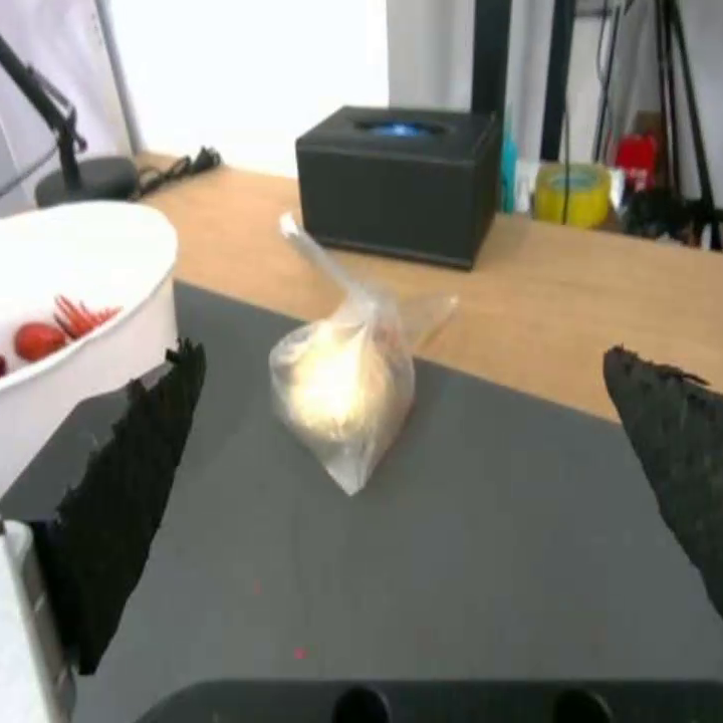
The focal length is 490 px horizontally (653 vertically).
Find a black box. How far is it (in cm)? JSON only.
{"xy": [398, 182], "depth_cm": 50.3}
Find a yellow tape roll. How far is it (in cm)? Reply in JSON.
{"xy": [588, 199], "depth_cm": 82.9}
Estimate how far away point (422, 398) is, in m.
0.380
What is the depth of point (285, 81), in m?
0.714
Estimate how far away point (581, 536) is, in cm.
29.1
